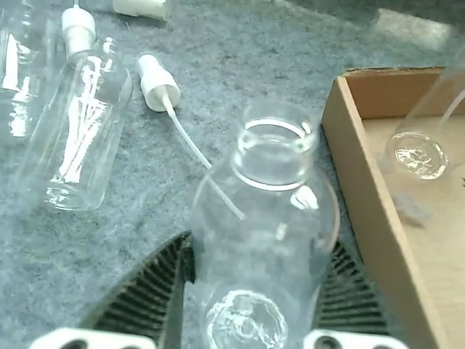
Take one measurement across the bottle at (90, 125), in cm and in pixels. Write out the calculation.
Real span: about 5.6 cm
Edge pixels: (44, 108), (120, 137)
Span in the image = sqrt((120 - 44)^2 + (137 - 108)^2) = 81 px
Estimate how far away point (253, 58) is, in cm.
25.1
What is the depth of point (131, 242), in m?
0.18
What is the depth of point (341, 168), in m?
0.19
